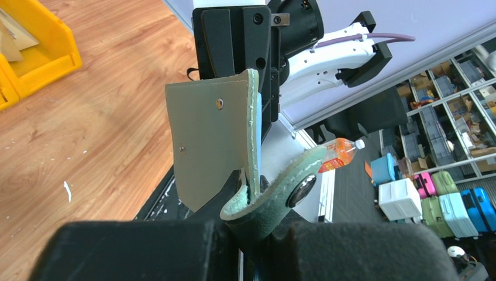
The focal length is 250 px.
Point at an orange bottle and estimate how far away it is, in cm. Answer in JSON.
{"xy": [341, 147], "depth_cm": 87.9}
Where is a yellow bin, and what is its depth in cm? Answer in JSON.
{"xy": [52, 58], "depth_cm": 43.9}
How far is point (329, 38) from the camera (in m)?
0.39
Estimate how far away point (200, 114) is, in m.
0.17
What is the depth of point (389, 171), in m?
3.91
